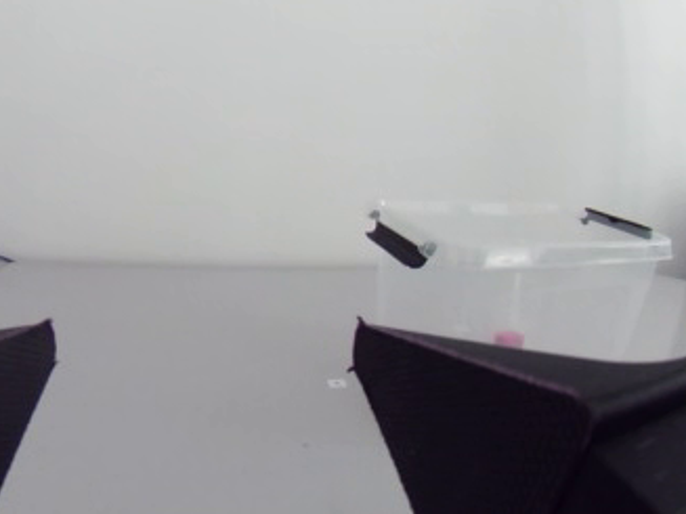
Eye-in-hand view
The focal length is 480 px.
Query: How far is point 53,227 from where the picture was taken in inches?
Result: 26.9 inches
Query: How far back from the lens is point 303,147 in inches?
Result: 30.4 inches
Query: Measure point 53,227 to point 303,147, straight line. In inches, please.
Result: 17.5 inches
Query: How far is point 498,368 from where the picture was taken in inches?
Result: 2.5 inches
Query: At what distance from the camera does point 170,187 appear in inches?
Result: 28.6 inches
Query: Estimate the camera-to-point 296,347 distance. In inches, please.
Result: 21.2 inches
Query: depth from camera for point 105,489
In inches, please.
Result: 10.8 inches
